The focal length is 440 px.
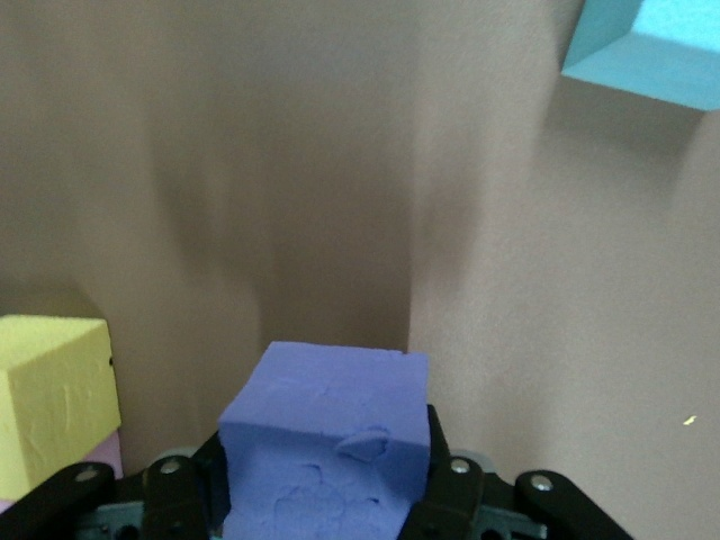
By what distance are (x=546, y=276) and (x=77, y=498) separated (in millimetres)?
181

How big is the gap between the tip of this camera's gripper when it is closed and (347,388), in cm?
4.0

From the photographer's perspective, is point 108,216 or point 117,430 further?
point 117,430

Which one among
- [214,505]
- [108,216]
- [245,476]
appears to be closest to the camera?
[214,505]

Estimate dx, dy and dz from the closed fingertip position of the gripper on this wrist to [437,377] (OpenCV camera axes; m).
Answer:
(0.046, -0.012, 0.047)

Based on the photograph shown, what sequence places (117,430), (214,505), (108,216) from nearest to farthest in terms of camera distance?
(214,505), (108,216), (117,430)

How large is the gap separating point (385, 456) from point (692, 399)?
16.9 cm

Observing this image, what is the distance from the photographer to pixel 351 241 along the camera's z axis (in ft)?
0.656

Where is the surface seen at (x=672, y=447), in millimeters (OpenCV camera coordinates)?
(147, 82, 206)

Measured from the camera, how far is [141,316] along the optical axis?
0.733 ft

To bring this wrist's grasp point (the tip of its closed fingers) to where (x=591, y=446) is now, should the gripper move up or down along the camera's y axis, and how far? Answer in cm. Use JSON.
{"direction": "down", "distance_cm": 2.1}

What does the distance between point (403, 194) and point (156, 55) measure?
0.408 ft

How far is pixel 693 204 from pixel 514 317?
0.281 ft

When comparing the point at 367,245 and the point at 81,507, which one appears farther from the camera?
the point at 367,245

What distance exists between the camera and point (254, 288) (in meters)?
0.212

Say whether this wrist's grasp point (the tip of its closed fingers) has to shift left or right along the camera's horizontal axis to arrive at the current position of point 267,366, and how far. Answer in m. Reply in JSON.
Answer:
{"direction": "left", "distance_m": 0.022}

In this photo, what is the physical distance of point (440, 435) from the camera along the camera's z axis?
134 mm

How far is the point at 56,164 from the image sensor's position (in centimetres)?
20.9

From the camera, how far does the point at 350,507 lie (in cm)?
11.8

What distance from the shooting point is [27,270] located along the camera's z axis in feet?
0.738

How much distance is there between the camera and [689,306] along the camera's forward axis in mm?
189

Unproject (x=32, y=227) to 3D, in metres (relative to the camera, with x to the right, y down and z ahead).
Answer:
(-0.168, -0.024, 0.218)

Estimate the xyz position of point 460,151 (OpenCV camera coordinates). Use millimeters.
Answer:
(41, -52, 185)

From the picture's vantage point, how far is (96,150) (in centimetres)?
20.4

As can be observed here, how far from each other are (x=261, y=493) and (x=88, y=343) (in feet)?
0.476

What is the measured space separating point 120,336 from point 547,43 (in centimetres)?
24.2

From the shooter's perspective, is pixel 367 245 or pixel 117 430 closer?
pixel 367 245
